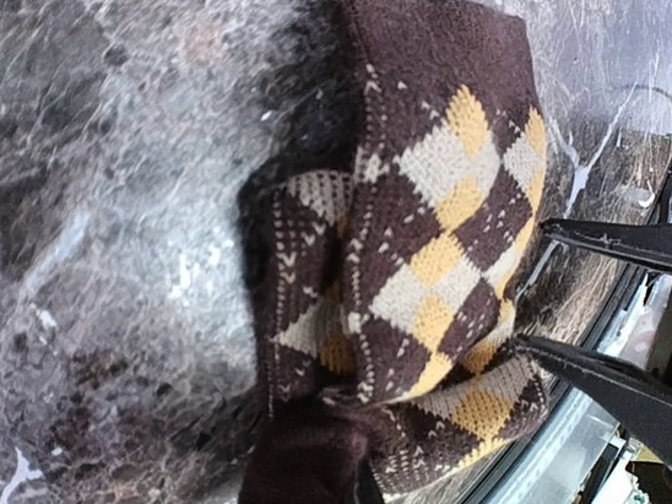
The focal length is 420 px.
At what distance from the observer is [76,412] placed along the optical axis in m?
0.063

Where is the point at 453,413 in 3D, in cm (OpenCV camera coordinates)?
(2.9, 4.0, 9.6)

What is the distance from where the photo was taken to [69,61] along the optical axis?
1.91 inches

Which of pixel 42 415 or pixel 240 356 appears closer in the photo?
pixel 42 415

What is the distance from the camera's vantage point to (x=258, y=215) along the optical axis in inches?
2.98

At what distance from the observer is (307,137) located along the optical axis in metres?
0.077

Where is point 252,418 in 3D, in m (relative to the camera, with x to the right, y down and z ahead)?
(-0.019, 0.037, 0.088)

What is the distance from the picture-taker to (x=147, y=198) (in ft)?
0.205

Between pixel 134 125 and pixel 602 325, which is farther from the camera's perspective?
pixel 602 325

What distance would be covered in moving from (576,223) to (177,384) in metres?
0.132

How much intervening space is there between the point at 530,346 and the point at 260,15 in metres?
0.131

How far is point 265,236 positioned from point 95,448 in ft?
0.179

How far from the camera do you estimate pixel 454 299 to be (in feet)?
0.299

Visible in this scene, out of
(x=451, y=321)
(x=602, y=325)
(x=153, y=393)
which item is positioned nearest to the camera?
(x=153, y=393)

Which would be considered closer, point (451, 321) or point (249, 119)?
point (249, 119)

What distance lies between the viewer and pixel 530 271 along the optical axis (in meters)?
0.149

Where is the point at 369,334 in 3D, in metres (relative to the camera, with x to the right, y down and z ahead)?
(0.006, 0.015, 0.075)

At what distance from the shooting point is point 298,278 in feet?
0.245

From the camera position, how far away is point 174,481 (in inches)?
3.16

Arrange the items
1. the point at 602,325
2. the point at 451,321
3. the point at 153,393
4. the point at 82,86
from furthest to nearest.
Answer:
1. the point at 602,325
2. the point at 451,321
3. the point at 153,393
4. the point at 82,86

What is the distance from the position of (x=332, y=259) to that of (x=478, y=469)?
0.173 m

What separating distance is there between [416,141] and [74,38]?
5.6 centimetres
